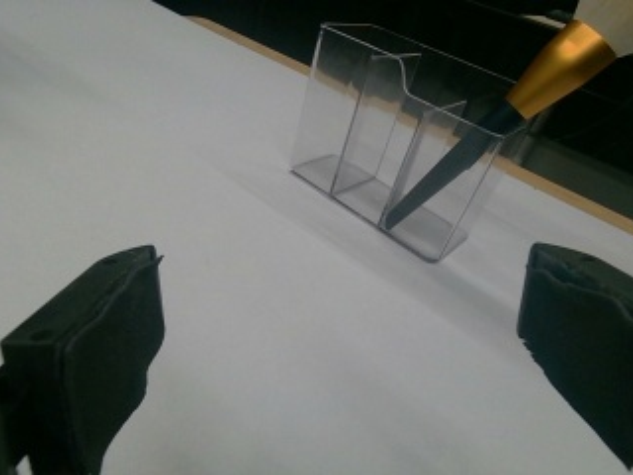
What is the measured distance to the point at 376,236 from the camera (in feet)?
0.90

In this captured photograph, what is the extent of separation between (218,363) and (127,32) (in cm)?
45.4

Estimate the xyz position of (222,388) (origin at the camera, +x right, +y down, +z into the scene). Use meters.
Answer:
(-0.036, 0.058, 0.164)

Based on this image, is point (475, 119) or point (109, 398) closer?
point (109, 398)

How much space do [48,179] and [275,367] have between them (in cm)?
17.2

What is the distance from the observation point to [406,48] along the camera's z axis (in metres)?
0.28

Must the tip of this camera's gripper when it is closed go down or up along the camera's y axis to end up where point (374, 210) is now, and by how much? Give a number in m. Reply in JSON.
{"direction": "up", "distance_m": 0.026}

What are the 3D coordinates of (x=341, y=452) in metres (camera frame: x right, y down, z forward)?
(0.009, 0.078, 0.156)

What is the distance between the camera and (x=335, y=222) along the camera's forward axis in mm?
276

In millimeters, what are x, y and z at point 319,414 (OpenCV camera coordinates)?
(1, 69, 166)

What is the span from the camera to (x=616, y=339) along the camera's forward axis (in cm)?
7.0

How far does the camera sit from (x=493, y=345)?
0.727 feet

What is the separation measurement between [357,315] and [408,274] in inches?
2.08

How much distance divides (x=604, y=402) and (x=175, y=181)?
0.813 feet

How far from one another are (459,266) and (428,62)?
5.24 inches

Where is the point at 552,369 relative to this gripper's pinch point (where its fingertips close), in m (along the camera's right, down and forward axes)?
(0.042, 0.018, -0.026)

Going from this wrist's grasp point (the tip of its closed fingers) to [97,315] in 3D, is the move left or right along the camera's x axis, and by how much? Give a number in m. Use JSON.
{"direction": "left", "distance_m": 0.040}

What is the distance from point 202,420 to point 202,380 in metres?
0.02

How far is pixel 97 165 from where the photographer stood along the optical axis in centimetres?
26.2

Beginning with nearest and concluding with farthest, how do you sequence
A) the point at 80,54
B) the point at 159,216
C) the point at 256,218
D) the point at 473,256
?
the point at 159,216 → the point at 256,218 → the point at 473,256 → the point at 80,54

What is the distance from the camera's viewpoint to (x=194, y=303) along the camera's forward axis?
19.4 centimetres

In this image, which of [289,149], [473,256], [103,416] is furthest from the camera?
[289,149]

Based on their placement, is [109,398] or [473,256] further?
[473,256]

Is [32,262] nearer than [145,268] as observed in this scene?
No

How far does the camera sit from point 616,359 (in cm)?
7.0

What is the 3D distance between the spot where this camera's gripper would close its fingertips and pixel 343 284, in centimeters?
12.0

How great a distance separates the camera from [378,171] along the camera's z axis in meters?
0.26
